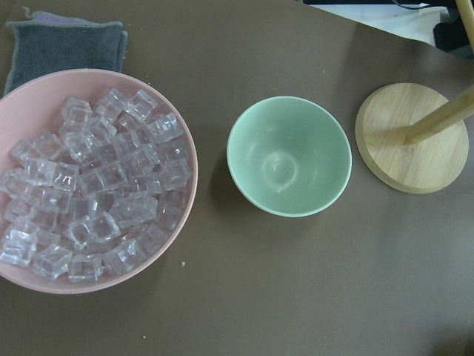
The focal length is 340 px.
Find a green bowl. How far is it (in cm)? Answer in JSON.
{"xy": [290, 159], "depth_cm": 40.6}
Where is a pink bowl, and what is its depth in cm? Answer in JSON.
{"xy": [30, 109], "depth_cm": 32.5}
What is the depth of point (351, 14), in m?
0.61
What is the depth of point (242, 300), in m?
0.37
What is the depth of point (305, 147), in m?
0.40
